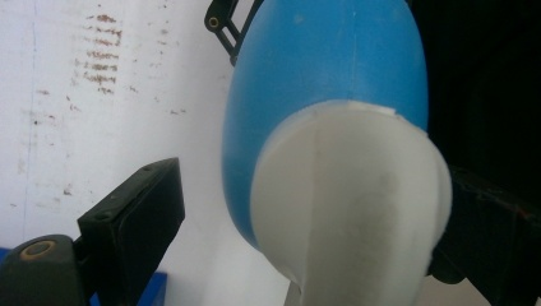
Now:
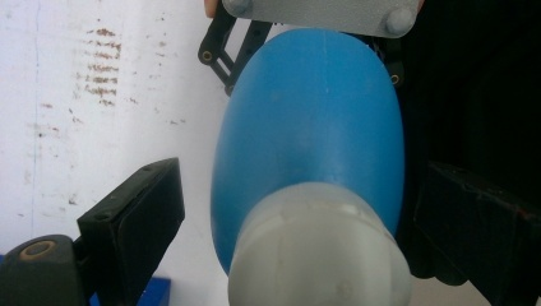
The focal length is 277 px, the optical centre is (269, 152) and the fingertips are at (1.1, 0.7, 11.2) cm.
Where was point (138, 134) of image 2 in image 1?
[137, 124]
